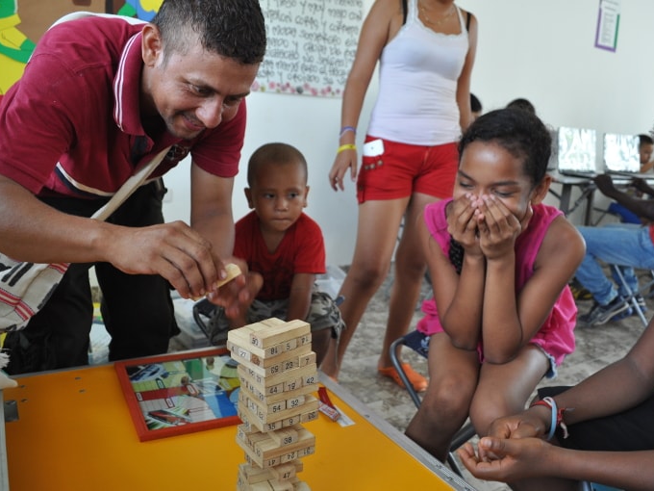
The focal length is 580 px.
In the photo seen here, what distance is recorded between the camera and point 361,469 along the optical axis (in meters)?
1.07

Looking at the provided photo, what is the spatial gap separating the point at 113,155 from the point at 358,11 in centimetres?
297

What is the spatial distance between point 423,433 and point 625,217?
167 inches

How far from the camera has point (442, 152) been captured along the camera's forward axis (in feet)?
7.40

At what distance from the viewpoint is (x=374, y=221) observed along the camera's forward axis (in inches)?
86.6

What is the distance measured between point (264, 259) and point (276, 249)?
6 cm

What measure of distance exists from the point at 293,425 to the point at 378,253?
1335mm

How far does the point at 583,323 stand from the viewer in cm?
344

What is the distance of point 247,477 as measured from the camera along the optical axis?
0.90 meters

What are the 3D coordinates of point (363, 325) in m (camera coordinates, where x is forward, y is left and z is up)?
(3.21, -0.20, -0.45)

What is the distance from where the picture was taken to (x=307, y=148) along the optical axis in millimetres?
3994

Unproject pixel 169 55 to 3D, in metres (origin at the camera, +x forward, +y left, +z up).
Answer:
(1.17, 0.32, 0.38)

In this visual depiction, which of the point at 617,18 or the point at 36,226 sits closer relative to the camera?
the point at 36,226

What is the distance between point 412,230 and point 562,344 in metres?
0.85

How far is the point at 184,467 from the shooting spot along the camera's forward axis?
3.40 ft

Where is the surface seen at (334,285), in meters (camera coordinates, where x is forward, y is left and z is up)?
(3.41, -0.04, -0.24)

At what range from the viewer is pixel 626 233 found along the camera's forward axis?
3195mm

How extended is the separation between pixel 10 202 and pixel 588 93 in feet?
18.6

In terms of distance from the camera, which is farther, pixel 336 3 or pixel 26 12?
pixel 336 3

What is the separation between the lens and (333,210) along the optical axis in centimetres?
418

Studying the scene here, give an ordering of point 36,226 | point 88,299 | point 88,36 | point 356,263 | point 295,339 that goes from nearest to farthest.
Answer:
point 295,339 < point 36,226 < point 88,36 < point 88,299 < point 356,263

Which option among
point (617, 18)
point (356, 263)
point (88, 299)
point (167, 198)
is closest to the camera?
point (88, 299)

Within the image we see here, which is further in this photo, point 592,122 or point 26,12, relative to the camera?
point 592,122
